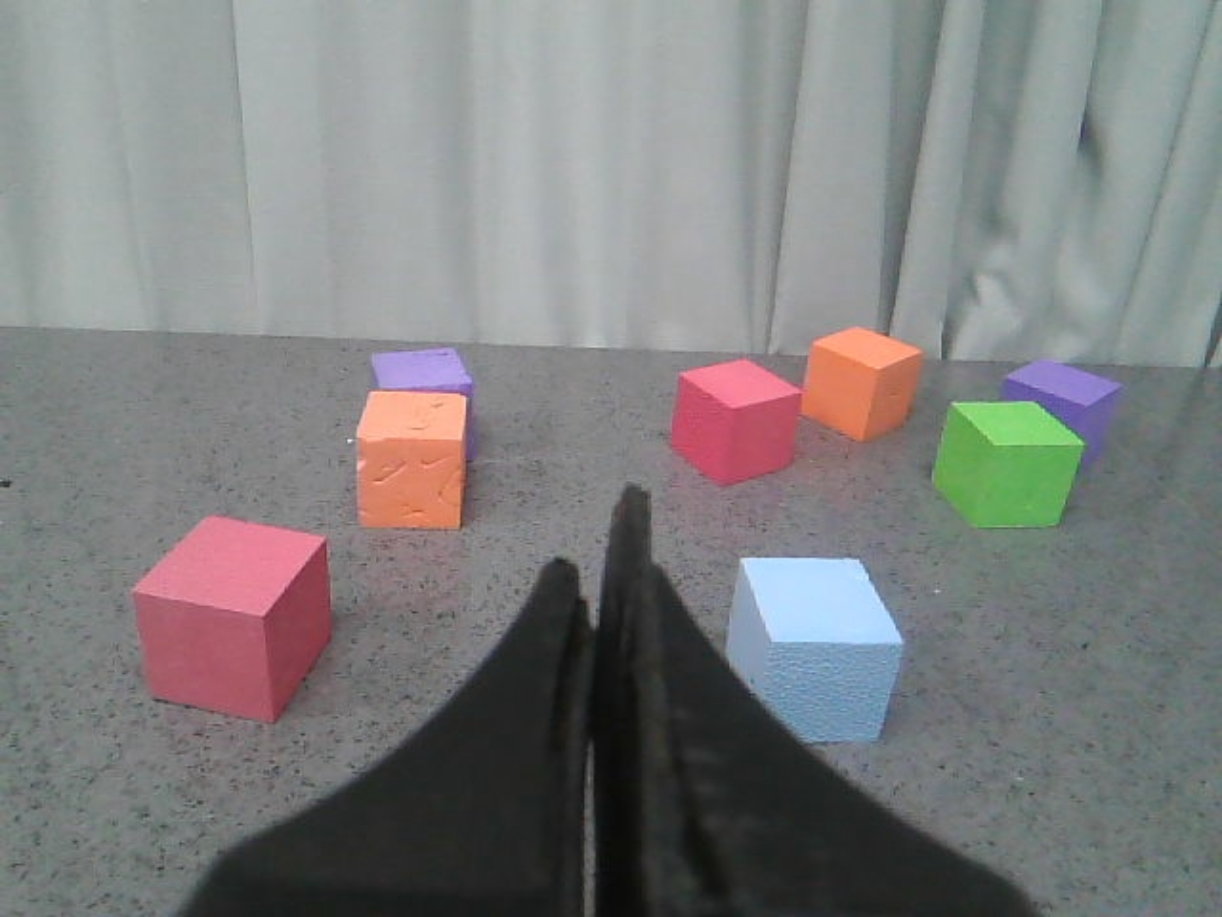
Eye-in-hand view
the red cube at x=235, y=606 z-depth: 0.397m
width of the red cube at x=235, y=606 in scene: 0.093m
